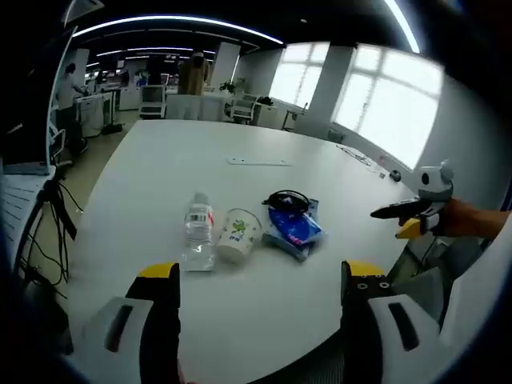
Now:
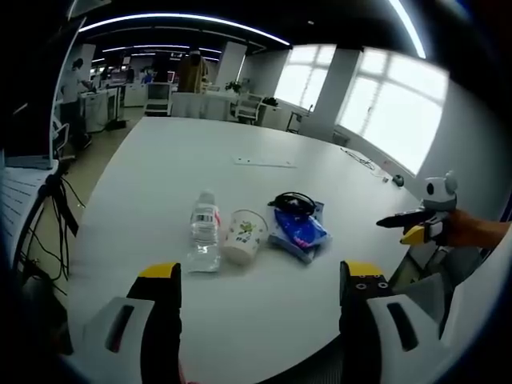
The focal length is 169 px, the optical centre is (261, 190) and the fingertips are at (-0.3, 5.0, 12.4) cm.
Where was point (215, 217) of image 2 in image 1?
[209, 217]
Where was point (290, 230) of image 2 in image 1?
[285, 227]
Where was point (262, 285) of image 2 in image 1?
[257, 283]
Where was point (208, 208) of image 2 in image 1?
[202, 208]
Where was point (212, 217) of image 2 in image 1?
[205, 216]
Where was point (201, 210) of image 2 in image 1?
[194, 210]
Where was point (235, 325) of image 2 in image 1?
[231, 323]
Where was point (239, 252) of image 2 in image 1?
[233, 251]
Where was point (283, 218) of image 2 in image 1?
[277, 216]
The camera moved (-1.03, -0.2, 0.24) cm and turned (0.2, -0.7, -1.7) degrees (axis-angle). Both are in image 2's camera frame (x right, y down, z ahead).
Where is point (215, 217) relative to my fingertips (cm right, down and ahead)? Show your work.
Match in image 1: (209, 217)
Lens distortion: small
With the camera's turn undone = (209, 217) rotated by (-0.2, 0.7, 1.7) degrees = (210, 216)
Disparity in x = 210 - 215 = -5 px, too small to triangulate
Depth ≈ 28.3 cm
Right of the camera ≈ -7.9 cm
Down from the camera ≈ 4.7 cm
Offset = (right, down, depth) - fingertips = (-7.9, 4.7, 28.3) - (-0.3, 5.0, 12.4) = (-7.6, -0.3, 15.9) cm
Between the fingers? no
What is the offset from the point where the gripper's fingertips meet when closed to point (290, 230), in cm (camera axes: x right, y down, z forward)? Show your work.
Match in image 1: (285, 227)
Lens distortion: small
With the camera's turn undone = (285, 227) rotated by (-0.2, 0.7, 1.7) degrees = (286, 228)
Disparity in x = 286 - 290 = -4 px, too small to triangulate
Depth ≈ 35.9 cm
Right of the camera ≈ 6.4 cm
Down from the camera ≈ 8.6 cm
Offset = (right, down, depth) - fingertips = (6.4, 8.6, 35.9) - (-0.3, 5.0, 12.4) = (6.7, 3.6, 23.5) cm
Between the fingers? no
